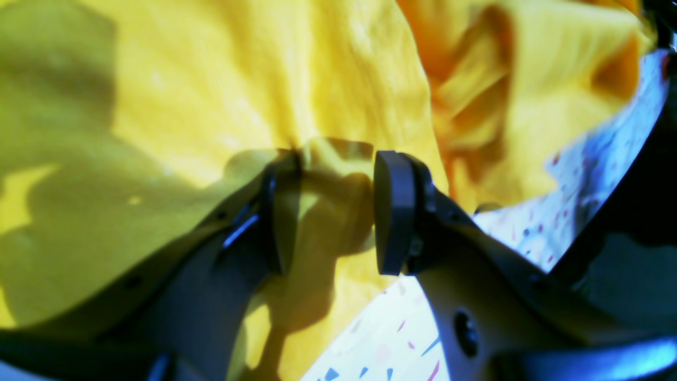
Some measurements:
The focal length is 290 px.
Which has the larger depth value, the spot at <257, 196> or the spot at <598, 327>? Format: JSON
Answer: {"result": "spot at <257, 196>"}
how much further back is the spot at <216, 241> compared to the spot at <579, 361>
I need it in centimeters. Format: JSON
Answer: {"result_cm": 3.3}
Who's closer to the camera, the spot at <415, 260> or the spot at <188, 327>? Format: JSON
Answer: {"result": "spot at <188, 327>"}
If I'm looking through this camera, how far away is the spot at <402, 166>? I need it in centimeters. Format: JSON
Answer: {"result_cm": 9.5}
